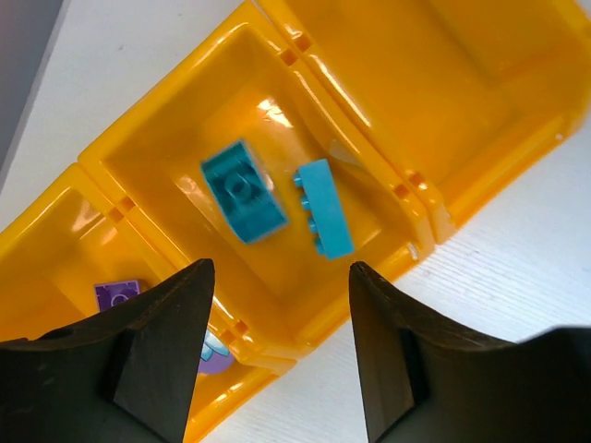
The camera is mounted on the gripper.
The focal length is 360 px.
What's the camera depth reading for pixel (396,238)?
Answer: About 23.4 centimetres.
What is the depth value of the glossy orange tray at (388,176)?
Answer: About 18.5 centimetres.
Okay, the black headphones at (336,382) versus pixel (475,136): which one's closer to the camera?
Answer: Not visible.
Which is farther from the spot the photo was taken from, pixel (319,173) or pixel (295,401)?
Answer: Pixel (295,401).
